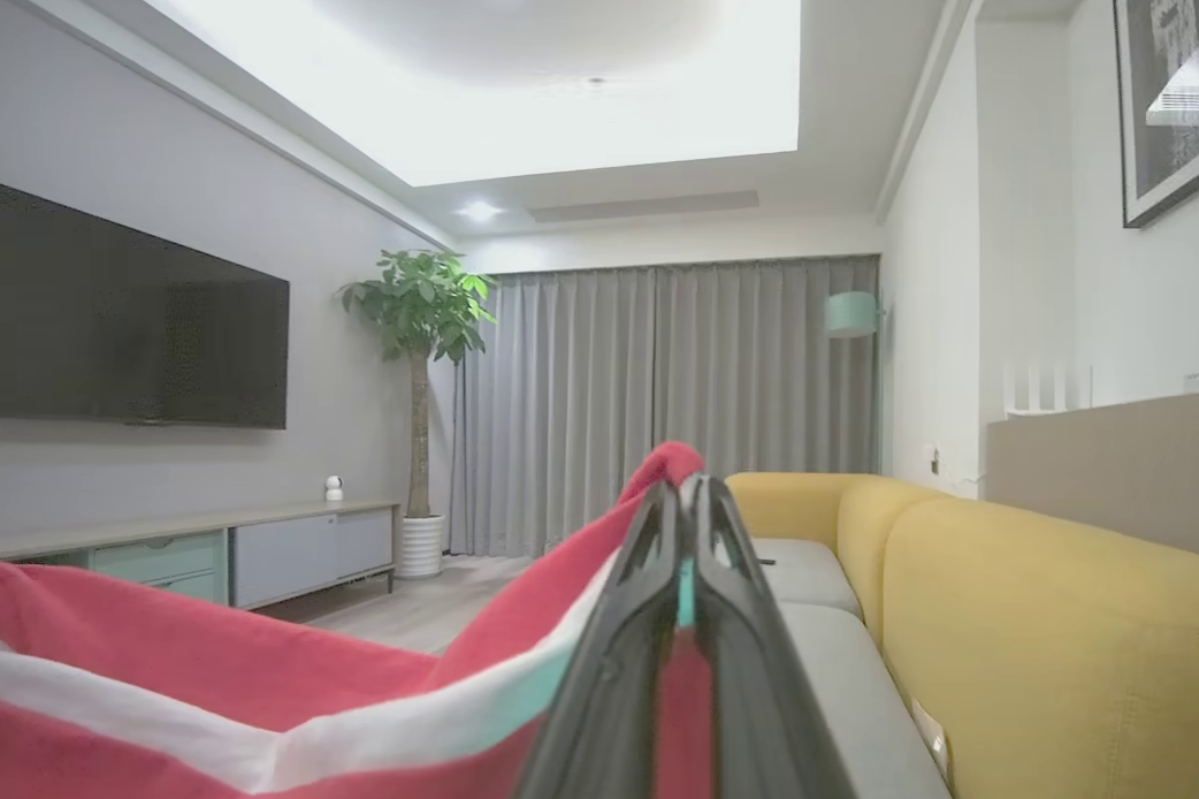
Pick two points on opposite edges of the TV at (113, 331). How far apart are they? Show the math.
True size ≈ 71.1 cm
Edges: (109, 422), (118, 225)
Apparent size = √((118 - 109)² + (422 - 225)²) = 197 px
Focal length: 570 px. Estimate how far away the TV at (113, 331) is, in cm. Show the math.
Distance from the camera = focal length × true size / apparent size = 570 × 71.1 / 197 = 205.7 cm
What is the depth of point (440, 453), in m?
3.92
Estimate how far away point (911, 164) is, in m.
2.79
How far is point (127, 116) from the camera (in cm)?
203.8
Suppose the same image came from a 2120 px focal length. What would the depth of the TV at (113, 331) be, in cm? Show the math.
Distance from the camera = focal length × true size / apparent size = 2120 × 71.1 / 197 = 765.1 cm
